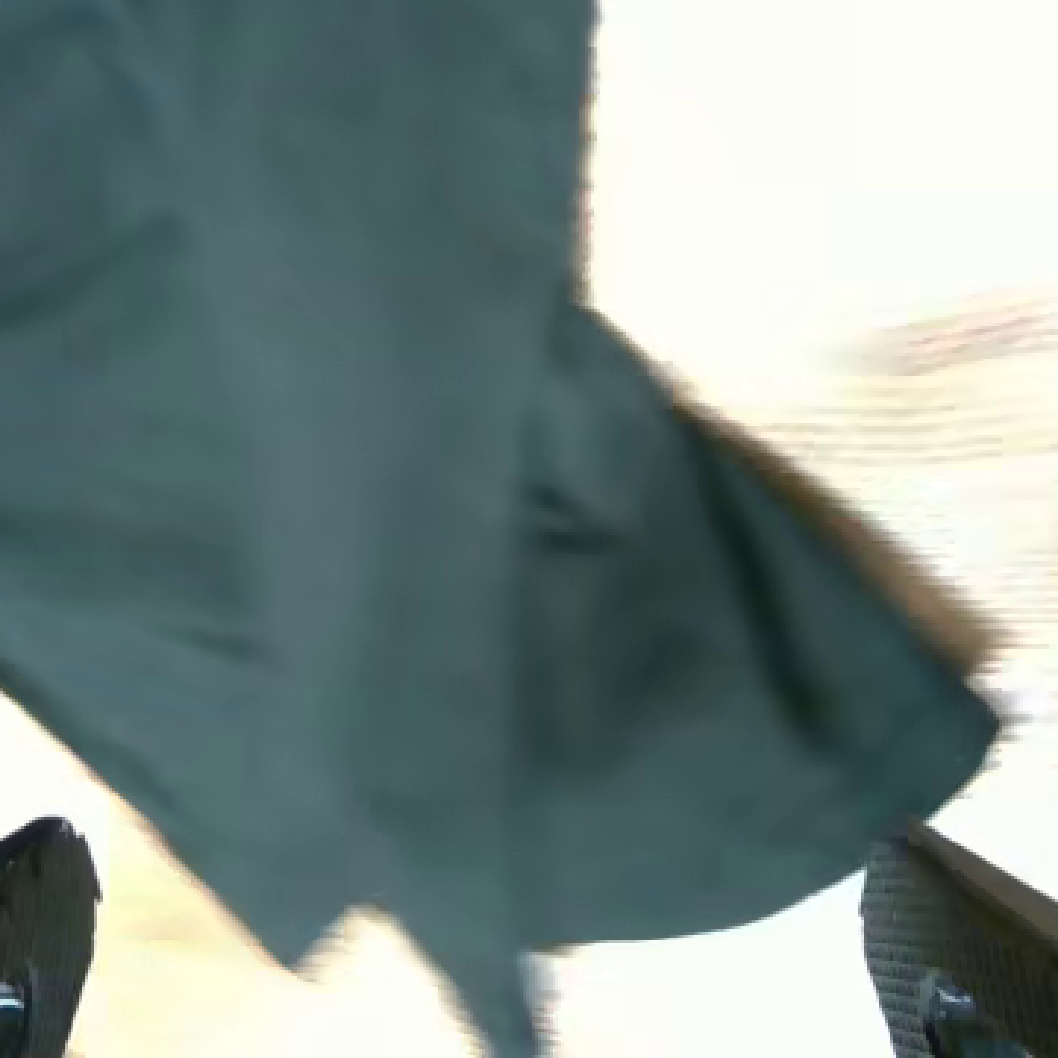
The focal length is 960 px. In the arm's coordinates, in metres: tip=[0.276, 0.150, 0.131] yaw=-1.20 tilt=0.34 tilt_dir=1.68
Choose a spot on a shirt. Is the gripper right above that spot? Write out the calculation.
Shirt: pixel (280, 442)
Going straight down, the gripper lands at: (676, 480)
Error right in the image: about -0.103 m
Error up in the image: about -0.001 m
Image right, in the arm's axes = (cos(yaw), sin(yaw)) = (cos(-1.20), sin(-1.20)) = (0.362, -0.932)
Image up, in the arm's axes = (-sin(yaw), cos(yaw)) = (0.932, 0.362)
Move = error right * image right + error up * image up = -0.103 * (0.362, -0.932) + (-0.001) * (0.932, 0.362) = (-0.038, 0.096) m
New position = tip + move = (0.276, 0.150) + (-0.038, 0.096) = (0.238, 0.246) m
Distance to move = sqrt((-0.038)^2 + 0.096^2) = 0.103 m
Lined up (within 0.02 m)? 0.103 >= 0.02, so no
